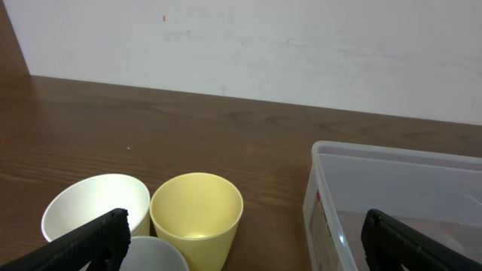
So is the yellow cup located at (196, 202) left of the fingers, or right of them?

Left

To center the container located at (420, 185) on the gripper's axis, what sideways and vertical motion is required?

Right: 8.9 inches; down: 4.7 inches

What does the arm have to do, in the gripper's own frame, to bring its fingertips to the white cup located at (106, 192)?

Left: 5.1 inches; down: 3.0 inches; forward: 4.5 inches

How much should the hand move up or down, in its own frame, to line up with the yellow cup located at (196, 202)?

Down: 3.9 inches

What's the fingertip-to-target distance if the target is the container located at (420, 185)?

Roughly 12.4 inches

